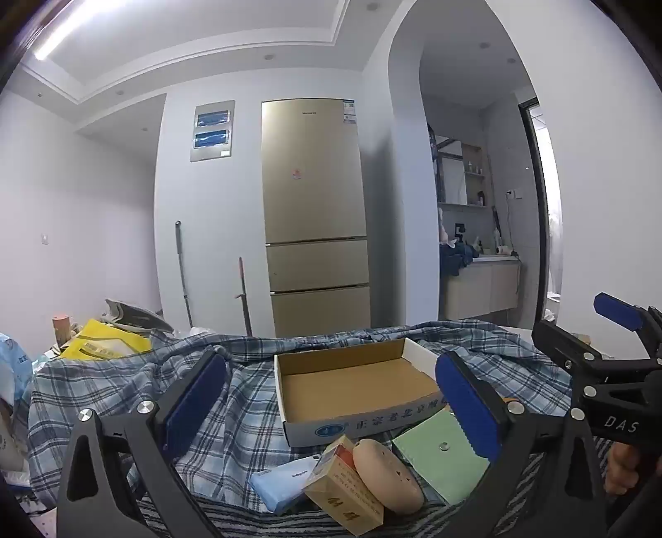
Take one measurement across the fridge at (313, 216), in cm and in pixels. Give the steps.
Real size: about 51.3 cm
Edge pixels: (265, 220), (364, 212)
Size in pixels = sqrt((364 - 265)^2 + (220 - 212)^2) = 99 px
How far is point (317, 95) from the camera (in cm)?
162.5
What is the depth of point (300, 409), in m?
0.31
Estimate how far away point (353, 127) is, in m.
1.22
